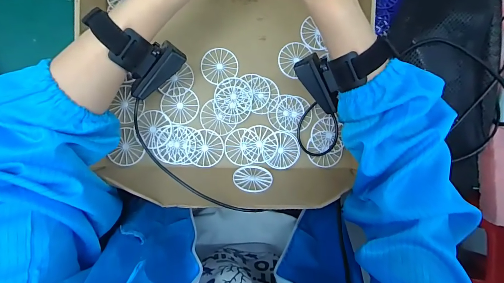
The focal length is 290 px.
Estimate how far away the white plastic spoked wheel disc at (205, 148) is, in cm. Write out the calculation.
Edges: (205, 128), (205, 167)
True span: about 5.2 cm
Span in the image = 167 - 128 = 39 px
Distance = focal length * true span / span in the image = 290 * 5.2 / 39 = 38.7 cm
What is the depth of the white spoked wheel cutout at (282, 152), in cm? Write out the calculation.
Edges: (282, 130), (282, 169)
True span: about 5.3 cm
Span in the image = 169 - 130 = 39 px
Distance = focal length * true span / span in the image = 290 * 5.3 / 39 = 39.4 cm
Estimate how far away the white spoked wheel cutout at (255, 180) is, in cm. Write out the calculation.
Edges: (232, 179), (273, 179)
True span: about 5.3 cm
Span in the image = 273 - 232 = 41 px
Distance = focal length * true span / span in the image = 290 * 5.3 / 41 = 37.5 cm
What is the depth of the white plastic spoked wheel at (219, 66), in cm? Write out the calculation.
Edges: (200, 66), (238, 66)
True span: about 5.2 cm
Span in the image = 238 - 200 = 38 px
Distance = focal length * true span / span in the image = 290 * 5.2 / 38 = 39.7 cm
